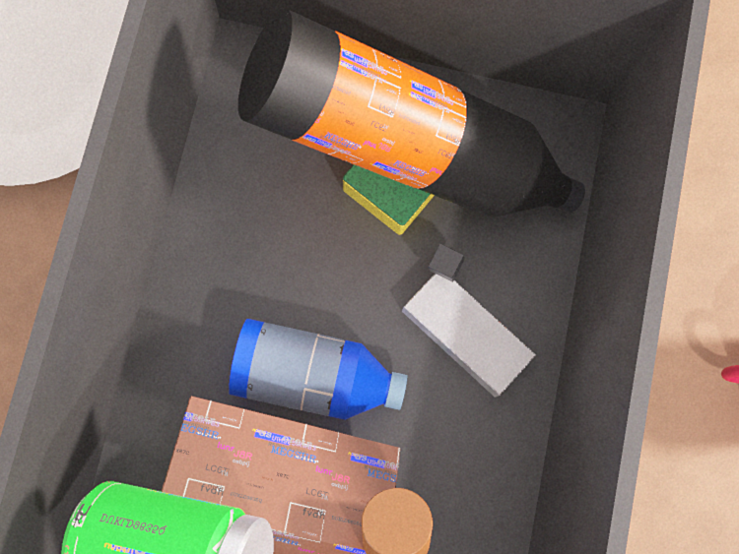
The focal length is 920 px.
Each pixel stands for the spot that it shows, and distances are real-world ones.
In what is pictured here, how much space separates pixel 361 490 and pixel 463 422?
16.2 cm

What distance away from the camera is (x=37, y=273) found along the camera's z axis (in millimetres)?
818

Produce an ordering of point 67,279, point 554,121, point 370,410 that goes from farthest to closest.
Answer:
point 554,121 → point 370,410 → point 67,279

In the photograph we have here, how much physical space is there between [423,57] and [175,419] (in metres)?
0.400

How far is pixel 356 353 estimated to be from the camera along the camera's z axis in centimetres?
75.4

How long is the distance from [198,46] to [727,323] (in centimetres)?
53.9

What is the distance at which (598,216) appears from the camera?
2.624 feet

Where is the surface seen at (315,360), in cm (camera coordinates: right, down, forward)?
(-4.4, 6.8, 74.5)

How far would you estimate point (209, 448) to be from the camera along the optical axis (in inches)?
26.07

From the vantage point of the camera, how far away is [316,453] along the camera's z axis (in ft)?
2.237

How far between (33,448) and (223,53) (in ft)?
1.382

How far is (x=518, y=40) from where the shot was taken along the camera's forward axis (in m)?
0.786

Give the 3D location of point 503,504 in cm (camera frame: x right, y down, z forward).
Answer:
(11.7, 19.7, 79.3)

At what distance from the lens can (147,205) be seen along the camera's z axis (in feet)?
2.488

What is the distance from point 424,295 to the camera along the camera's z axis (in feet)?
2.620

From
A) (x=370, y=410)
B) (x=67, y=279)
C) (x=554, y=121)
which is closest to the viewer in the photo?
(x=67, y=279)

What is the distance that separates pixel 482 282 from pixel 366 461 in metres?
0.222

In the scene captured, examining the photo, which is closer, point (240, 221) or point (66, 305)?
point (66, 305)

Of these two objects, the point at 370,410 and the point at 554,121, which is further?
the point at 554,121

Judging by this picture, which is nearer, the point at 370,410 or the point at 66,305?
the point at 66,305

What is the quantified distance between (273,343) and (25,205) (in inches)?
10.78

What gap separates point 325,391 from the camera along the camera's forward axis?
0.744 meters

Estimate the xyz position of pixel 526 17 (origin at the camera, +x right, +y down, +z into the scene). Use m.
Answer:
(0.128, -0.212, 0.745)
